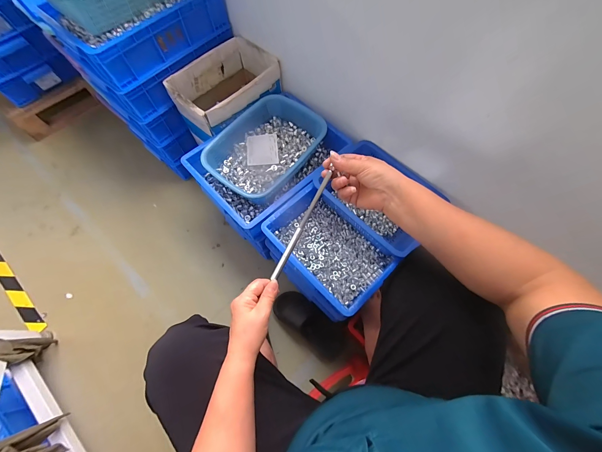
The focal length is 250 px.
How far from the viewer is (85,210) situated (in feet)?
3.280

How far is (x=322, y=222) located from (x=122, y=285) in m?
0.732

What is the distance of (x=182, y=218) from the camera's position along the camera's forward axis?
100.5 cm

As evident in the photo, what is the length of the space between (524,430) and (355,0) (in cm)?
71.9

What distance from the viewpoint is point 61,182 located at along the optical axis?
1058 mm

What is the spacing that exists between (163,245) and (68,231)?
36.2cm

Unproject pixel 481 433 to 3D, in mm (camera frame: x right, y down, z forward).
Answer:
(140, 161, 196)

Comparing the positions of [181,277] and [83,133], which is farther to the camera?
[83,133]

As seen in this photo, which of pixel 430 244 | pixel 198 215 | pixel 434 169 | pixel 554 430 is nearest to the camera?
pixel 554 430

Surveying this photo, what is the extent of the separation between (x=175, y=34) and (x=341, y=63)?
47.5cm

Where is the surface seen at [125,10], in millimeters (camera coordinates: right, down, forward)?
(-428, -525, 616)

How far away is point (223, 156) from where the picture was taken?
2.537 ft

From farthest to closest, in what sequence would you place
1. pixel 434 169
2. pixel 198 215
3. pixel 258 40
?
1. pixel 198 215
2. pixel 258 40
3. pixel 434 169

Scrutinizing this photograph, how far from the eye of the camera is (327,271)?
67.3 centimetres

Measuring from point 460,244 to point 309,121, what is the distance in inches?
23.86

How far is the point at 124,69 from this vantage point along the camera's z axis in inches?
25.89

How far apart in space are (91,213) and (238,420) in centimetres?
104.3

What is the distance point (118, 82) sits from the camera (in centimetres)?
66.8

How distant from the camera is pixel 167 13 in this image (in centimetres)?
67.1

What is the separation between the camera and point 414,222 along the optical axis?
0.362 m

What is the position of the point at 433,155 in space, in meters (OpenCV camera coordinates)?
(0.342, -0.181, 0.654)

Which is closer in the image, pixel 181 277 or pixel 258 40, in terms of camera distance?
pixel 258 40

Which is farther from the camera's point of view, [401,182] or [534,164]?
[534,164]
